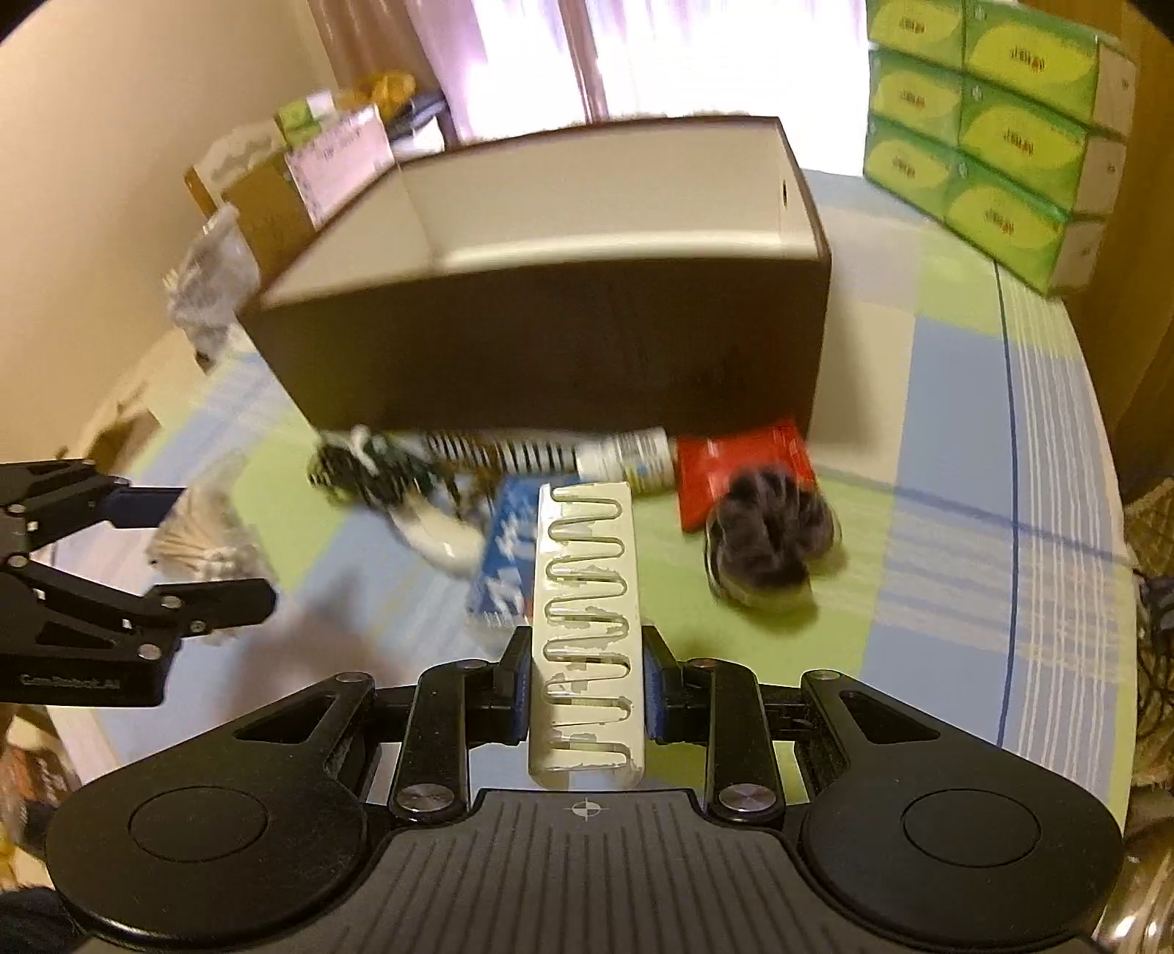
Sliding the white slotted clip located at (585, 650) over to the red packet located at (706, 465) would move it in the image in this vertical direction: up.
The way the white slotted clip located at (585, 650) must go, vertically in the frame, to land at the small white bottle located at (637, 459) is up.
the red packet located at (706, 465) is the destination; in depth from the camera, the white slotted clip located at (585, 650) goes farther
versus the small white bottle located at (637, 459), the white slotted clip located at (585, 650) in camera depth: closer
